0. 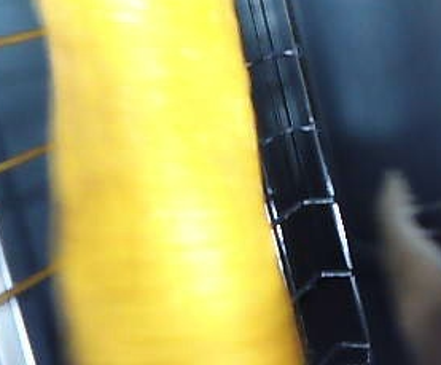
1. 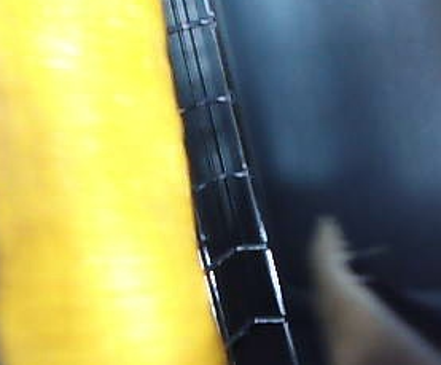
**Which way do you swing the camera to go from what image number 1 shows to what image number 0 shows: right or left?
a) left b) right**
a

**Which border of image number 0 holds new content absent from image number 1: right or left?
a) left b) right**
a

